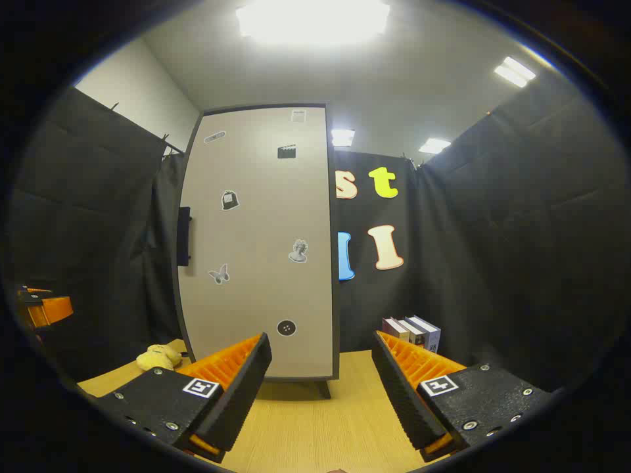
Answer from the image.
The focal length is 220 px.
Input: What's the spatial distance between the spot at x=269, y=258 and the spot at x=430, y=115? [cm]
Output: 263.5 centimeters
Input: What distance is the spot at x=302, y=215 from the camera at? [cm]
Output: 42.5 centimeters
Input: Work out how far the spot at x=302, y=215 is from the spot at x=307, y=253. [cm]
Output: 8.9 centimeters
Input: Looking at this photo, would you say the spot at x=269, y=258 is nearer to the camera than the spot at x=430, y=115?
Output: yes
